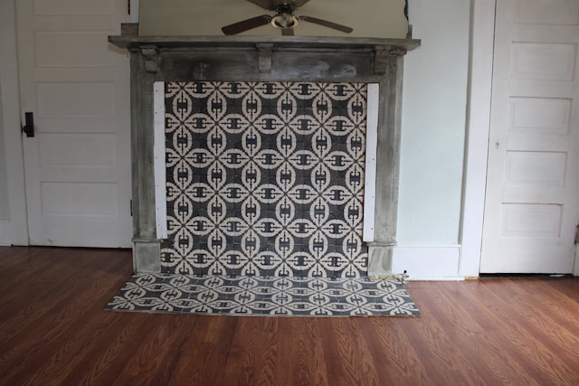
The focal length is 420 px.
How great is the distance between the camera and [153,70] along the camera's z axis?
2938mm

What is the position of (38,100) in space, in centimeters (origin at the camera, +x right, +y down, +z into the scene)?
(-213, -78, 359)

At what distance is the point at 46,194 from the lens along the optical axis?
12.1 ft

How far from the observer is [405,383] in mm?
1856

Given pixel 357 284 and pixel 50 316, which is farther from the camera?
pixel 357 284

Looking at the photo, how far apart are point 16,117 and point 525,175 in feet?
13.6

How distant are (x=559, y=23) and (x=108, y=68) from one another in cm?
347

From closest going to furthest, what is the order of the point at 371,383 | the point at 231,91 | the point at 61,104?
the point at 371,383
the point at 231,91
the point at 61,104

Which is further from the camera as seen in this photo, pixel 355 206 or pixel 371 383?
pixel 355 206

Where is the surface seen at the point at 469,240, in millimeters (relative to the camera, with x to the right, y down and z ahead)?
(1337, 350, 3146)

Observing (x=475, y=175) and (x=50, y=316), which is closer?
(x=50, y=316)

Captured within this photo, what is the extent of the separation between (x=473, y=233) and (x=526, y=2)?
169 centimetres

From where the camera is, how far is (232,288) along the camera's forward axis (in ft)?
9.49

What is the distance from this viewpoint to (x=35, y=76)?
356 centimetres

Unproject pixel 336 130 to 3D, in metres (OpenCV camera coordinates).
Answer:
(0.34, -0.44, 3.01)

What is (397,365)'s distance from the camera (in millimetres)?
2004

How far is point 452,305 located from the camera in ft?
8.92

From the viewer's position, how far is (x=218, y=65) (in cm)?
295

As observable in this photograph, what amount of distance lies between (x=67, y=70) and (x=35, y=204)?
120 centimetres

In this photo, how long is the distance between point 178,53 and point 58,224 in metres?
1.93

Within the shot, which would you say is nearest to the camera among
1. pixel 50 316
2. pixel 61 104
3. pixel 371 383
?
pixel 371 383

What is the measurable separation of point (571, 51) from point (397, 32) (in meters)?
1.30

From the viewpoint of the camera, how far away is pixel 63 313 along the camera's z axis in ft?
8.14
